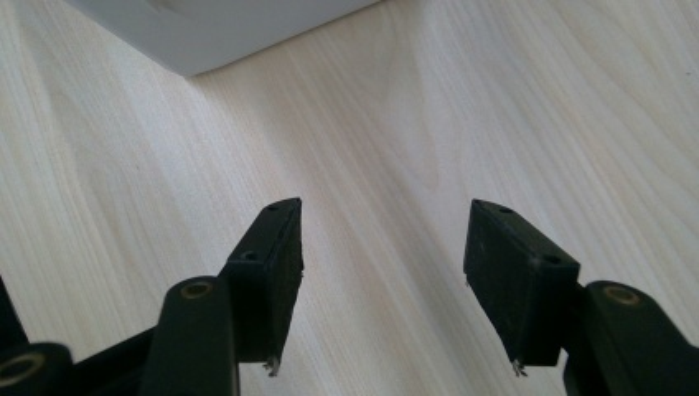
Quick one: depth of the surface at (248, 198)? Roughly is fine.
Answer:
The camera is 20cm from the surface at (248, 198).
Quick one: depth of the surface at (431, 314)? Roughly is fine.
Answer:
The camera is 19cm from the surface at (431, 314).
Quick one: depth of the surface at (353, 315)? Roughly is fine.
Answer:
The camera is 19cm from the surface at (353, 315).
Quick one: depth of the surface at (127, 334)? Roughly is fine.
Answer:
The camera is 19cm from the surface at (127, 334).
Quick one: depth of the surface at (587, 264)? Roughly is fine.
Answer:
The camera is 19cm from the surface at (587, 264).
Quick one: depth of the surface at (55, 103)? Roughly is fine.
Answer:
The camera is 20cm from the surface at (55, 103).
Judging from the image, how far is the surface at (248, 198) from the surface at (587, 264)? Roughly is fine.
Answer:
I'd say 19cm.
